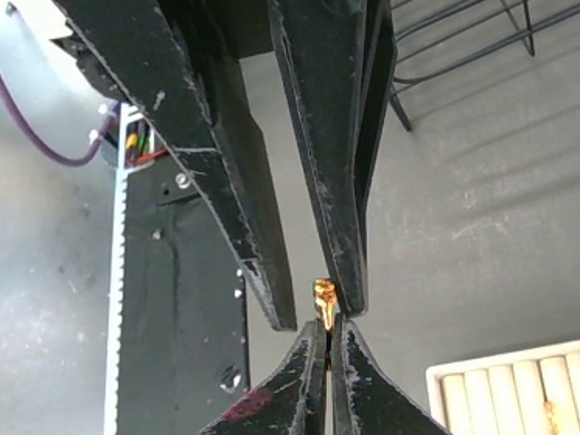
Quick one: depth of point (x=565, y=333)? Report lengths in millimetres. 358 millimetres
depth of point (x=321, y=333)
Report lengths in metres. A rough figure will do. 0.13 metres
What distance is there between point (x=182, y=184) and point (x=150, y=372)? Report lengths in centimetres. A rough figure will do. 16 centimetres
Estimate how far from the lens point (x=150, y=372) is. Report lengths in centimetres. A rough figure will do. 49 centimetres
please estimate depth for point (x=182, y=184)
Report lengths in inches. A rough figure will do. 21 inches
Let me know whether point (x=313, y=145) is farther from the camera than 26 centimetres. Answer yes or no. no
